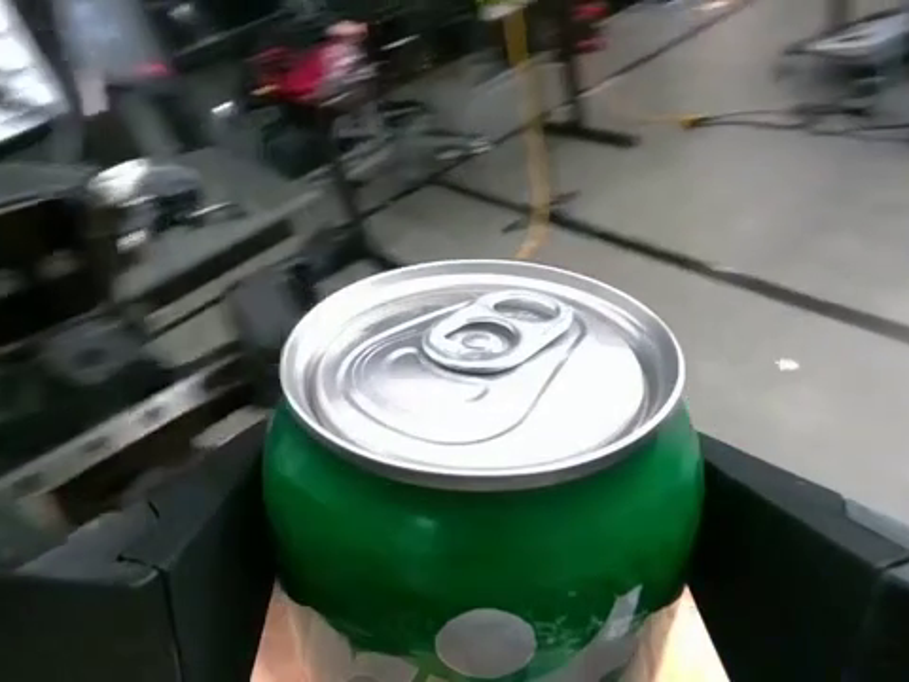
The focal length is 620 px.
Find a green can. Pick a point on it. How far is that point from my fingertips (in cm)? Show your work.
Where the fingertips would meet: at (488, 445), depth ≈ 10.9 cm
Green can: at (485, 463), depth ≈ 6.9 cm
Forward = object depth - fingertip depth = 6.9 - 10.9 = -4.0 cm
Right of the fingertips ≈ -0.4 cm
Down from the fingertips ≈ -0.5 cm
Straight-line distance = √(forward² + right² + down²) = √((-4.0)² + (-0.4)² + (-0.5)²) = 4.1 cm
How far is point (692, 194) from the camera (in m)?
2.533
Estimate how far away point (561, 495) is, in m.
0.070
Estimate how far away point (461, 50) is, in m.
2.257
